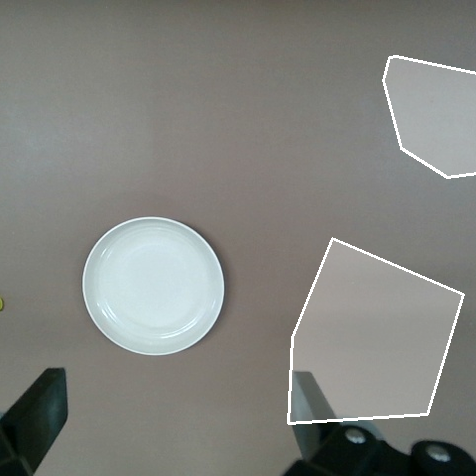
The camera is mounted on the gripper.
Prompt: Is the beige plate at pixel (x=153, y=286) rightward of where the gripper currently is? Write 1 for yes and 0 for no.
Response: 0

